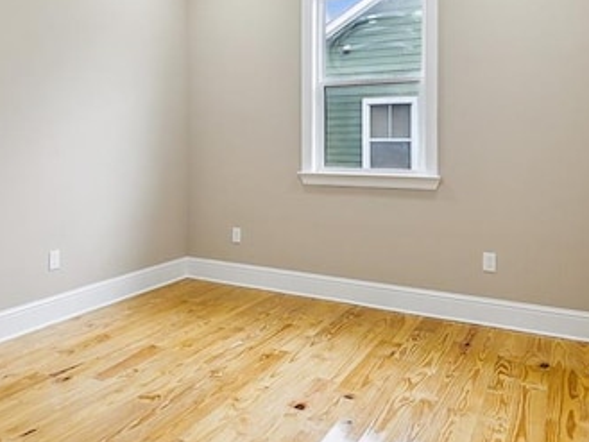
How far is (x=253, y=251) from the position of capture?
439 cm

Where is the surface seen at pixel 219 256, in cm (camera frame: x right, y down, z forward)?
(-65, 29, 454)

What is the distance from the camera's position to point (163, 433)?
2227 millimetres

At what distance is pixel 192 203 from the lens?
15.1 feet

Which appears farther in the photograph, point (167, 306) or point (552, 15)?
point (167, 306)

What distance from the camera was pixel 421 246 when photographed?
149 inches

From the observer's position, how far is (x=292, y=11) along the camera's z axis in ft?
13.2

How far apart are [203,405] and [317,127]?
7.65 ft

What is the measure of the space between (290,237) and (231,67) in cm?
147

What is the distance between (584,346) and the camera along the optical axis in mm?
3300

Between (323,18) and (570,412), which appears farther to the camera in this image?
(323,18)

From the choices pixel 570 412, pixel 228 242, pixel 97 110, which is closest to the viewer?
pixel 570 412

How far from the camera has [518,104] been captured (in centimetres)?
343

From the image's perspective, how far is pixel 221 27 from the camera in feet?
14.1

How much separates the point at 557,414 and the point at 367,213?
1806 mm

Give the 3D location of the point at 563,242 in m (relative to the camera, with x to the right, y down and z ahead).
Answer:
(1.61, 0.11, 3.41)

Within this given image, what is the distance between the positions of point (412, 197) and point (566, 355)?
129 centimetres

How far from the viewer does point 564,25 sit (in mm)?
3259

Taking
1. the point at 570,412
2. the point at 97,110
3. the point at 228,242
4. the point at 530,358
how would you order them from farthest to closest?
the point at 228,242, the point at 97,110, the point at 530,358, the point at 570,412

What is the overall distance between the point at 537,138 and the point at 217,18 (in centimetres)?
260

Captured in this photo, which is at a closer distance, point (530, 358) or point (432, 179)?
point (530, 358)

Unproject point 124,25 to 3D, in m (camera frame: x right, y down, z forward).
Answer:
(-1.27, -1.46, 3.80)

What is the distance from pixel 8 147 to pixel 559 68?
132 inches
